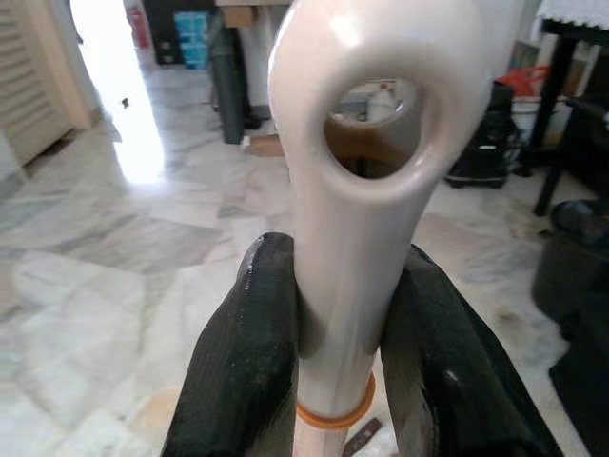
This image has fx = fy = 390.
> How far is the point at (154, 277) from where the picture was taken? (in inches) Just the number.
50.2
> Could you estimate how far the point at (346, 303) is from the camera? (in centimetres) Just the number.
7.2
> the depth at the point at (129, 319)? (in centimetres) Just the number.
112.9
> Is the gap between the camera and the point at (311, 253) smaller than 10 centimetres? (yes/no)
yes
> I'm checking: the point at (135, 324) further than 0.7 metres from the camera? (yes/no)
yes
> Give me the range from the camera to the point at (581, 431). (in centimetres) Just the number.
84.2
